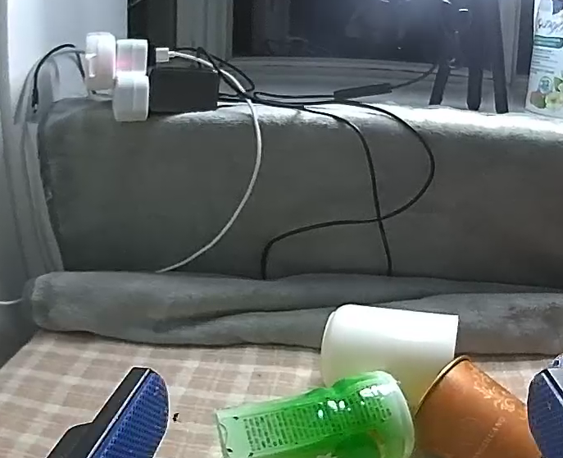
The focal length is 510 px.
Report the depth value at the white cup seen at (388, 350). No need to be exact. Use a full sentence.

The white cup seen at (388, 350) sits 341 millimeters from the camera.

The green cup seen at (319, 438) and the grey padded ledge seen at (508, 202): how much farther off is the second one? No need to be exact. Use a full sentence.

The depth of the grey padded ledge seen at (508, 202) exceeds that of the green cup seen at (319, 438) by 147 millimeters.

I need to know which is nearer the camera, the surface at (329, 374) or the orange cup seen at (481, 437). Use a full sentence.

In this photo, of the surface at (329, 374) and the orange cup seen at (481, 437), the one closer to the camera is the orange cup seen at (481, 437).

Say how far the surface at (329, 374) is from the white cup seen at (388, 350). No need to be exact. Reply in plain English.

Straight-line distance, the surface at (329, 374) to the white cup seen at (388, 350): 50 millimeters.

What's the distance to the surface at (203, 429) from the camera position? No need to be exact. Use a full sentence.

Looking through the camera, the surface at (203, 429) is about 348 millimeters away.

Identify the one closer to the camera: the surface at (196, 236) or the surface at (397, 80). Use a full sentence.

Between the surface at (196, 236) and the surface at (397, 80), the one more in the foreground is the surface at (196, 236).

